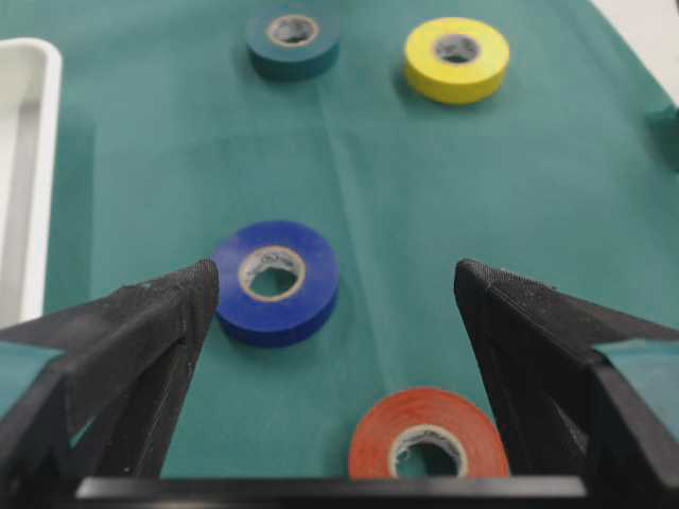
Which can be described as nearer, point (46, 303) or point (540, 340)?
point (540, 340)

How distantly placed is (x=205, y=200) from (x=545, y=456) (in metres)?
0.344

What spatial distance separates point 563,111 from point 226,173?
242 mm

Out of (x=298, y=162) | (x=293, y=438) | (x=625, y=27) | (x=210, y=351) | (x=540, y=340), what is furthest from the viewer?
(x=625, y=27)

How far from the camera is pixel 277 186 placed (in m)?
0.445

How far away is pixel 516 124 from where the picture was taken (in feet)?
1.555

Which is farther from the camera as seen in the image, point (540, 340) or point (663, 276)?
point (663, 276)

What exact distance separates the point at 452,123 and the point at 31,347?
0.411 m

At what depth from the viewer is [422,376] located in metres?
0.364

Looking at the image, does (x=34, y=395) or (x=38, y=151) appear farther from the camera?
(x=38, y=151)

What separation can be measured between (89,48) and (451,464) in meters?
0.415

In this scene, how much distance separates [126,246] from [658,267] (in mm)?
323

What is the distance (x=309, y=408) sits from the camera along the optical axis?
35.5 cm

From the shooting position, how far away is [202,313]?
0.154 meters

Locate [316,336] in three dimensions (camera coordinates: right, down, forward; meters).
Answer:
(-0.007, 0.049, 0.379)

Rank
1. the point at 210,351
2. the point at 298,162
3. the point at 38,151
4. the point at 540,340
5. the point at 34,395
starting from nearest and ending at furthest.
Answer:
1. the point at 34,395
2. the point at 540,340
3. the point at 210,351
4. the point at 38,151
5. the point at 298,162

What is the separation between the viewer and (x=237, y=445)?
0.344 metres

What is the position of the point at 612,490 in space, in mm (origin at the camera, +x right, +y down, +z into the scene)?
(38, 33, 91)

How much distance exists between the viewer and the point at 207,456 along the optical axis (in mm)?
342

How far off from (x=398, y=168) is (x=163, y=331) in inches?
13.43

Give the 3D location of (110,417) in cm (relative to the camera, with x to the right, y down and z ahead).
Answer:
(-4.2, 3.2, 13.0)

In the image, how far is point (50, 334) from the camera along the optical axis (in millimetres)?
106

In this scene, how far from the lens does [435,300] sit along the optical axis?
1.285 feet
